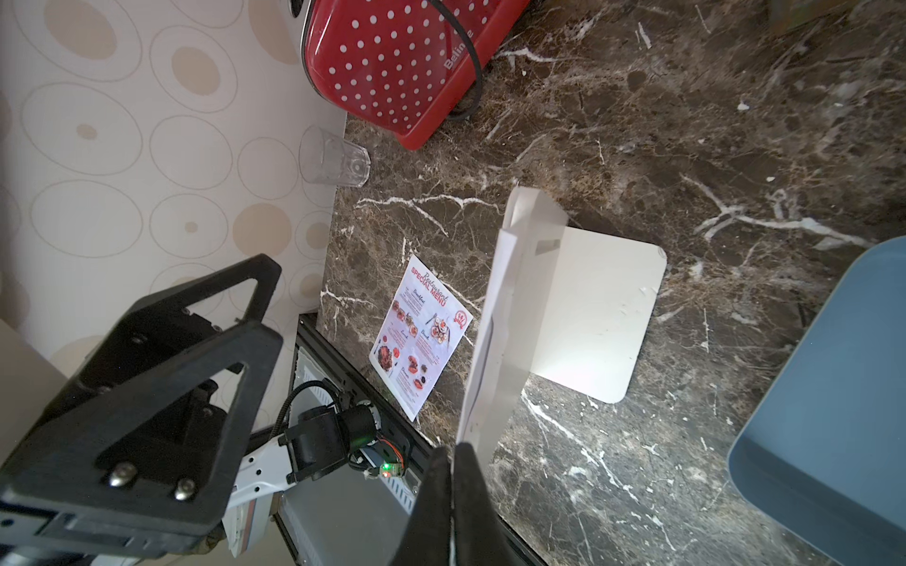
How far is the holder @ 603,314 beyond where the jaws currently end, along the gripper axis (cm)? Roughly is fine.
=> roughly 20 centimetres
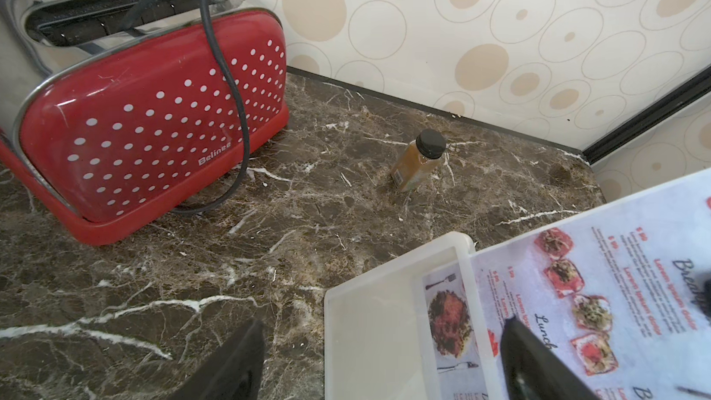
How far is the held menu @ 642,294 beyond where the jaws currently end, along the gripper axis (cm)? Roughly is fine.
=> roughly 3 centimetres
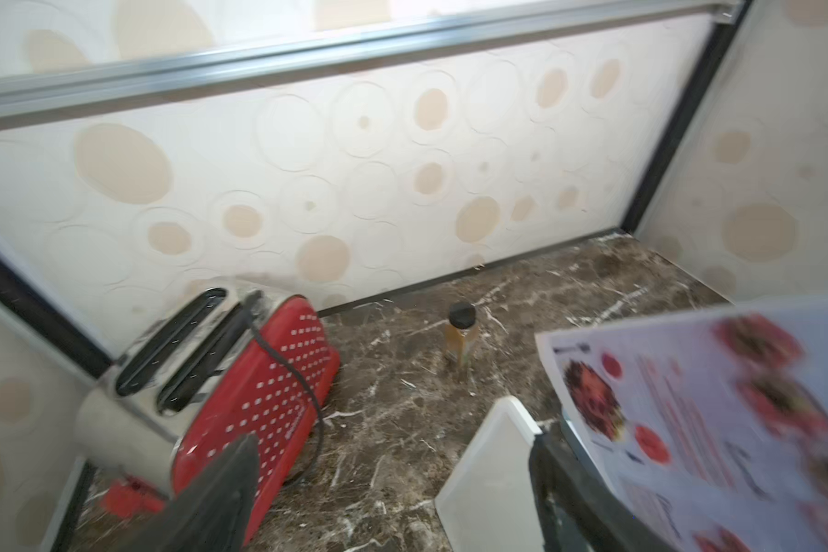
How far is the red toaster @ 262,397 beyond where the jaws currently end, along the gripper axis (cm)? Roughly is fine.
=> roughly 19 centimetres
